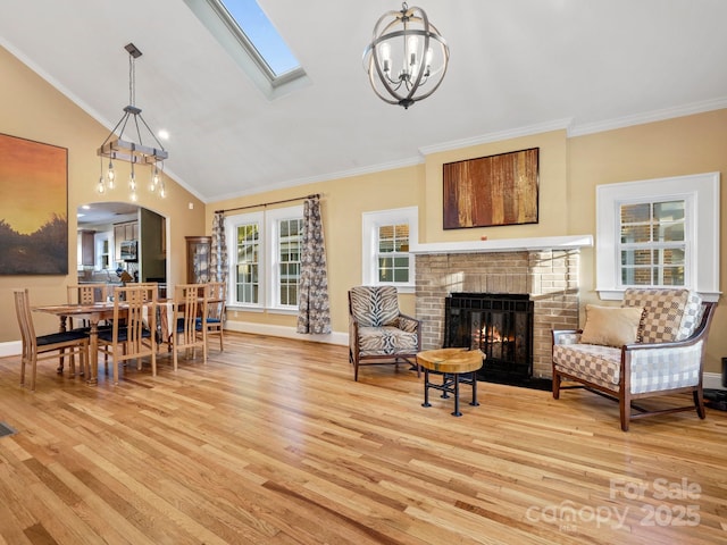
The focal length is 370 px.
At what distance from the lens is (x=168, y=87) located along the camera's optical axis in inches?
204

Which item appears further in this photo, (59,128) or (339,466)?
(59,128)

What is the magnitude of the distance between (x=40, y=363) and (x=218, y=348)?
219 cm

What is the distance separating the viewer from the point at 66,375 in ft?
14.1

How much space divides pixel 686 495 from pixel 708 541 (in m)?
0.37

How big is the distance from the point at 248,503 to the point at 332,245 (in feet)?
14.9

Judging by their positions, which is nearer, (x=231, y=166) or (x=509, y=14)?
(x=509, y=14)

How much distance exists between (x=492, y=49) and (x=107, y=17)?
175 inches

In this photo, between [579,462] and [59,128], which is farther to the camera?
[59,128]

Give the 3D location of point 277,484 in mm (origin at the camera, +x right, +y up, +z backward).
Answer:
(-473, -1169, -2061)

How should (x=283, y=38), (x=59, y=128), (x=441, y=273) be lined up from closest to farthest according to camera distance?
(x=283, y=38) < (x=441, y=273) < (x=59, y=128)

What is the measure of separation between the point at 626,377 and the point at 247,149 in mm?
5748

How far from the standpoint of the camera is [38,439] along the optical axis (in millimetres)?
2605

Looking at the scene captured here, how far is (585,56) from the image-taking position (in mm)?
3463

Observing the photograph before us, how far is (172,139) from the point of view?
20.4ft

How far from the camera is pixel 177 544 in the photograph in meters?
1.62

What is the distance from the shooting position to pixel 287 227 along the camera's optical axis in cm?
683

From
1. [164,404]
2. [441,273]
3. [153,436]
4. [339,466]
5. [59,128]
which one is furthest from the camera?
[59,128]

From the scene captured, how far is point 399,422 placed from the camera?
2893mm

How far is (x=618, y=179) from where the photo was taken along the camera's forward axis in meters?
3.99

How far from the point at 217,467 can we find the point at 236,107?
4.65m

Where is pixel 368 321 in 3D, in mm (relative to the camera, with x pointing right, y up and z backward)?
(64, -618, -4672)

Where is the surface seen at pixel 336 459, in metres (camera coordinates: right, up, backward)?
(-0.17, -1.16, -2.33)
